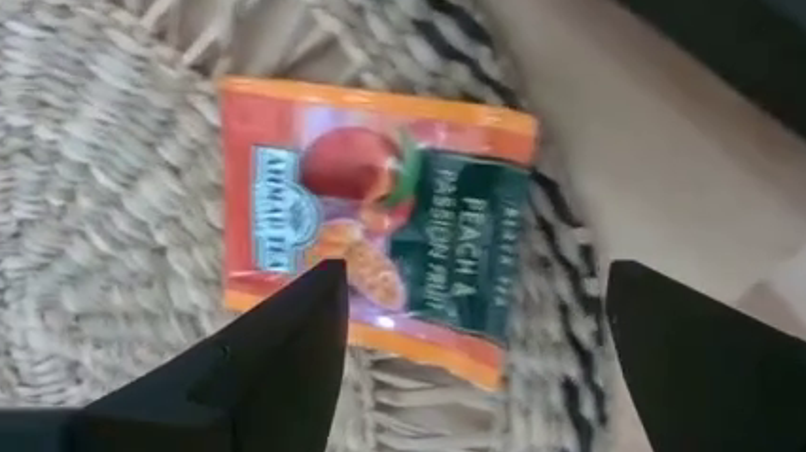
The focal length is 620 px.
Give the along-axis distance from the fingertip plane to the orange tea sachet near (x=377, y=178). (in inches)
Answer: 1.2 in
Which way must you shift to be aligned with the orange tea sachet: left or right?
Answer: left
